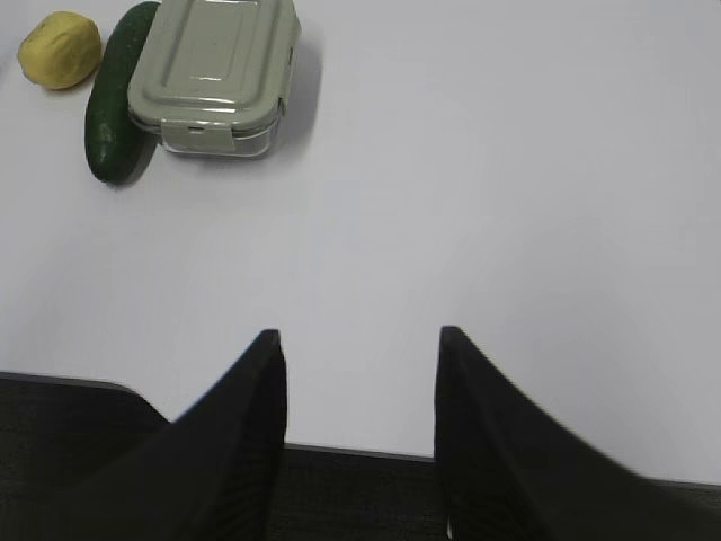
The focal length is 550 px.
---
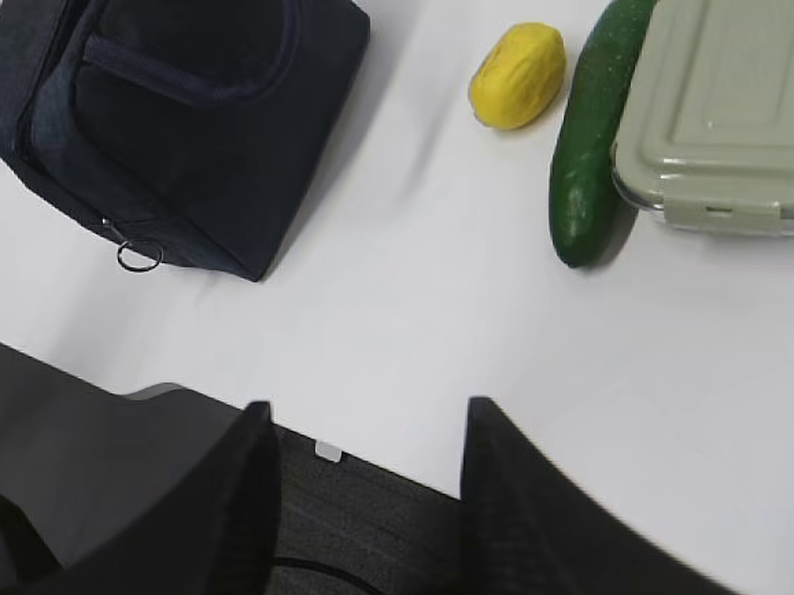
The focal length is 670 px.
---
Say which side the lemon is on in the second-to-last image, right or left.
Left.
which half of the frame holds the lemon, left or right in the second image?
Right.
